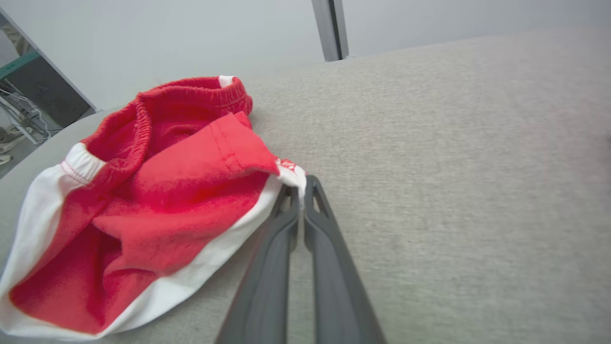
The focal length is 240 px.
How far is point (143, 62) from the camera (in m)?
0.713
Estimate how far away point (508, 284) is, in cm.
10.0
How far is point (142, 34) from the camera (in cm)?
64.4
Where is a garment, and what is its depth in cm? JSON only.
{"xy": [143, 211], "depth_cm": 12.7}
